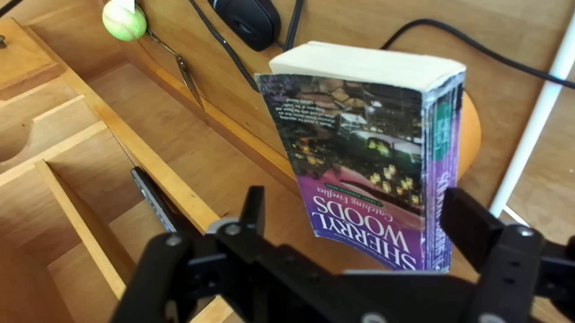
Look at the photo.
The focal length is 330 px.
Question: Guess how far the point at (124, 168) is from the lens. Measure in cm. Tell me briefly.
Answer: Somewhere near 43.3 centimeters.

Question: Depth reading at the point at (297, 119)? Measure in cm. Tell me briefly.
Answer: Close to 21.0 centimeters.

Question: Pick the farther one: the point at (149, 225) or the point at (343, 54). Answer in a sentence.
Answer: My answer is the point at (149, 225).

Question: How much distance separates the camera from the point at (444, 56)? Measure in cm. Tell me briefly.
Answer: Around 20.7 centimeters.

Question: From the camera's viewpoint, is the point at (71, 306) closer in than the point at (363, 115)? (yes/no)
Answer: No

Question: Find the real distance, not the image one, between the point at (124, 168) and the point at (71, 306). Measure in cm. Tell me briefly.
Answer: Just about 17.5 centimeters.

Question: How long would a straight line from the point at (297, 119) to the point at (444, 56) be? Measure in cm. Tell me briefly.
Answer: Looks like 10.0 centimeters.

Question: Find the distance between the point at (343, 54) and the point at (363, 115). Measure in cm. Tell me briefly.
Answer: Approximately 3.8 centimeters.

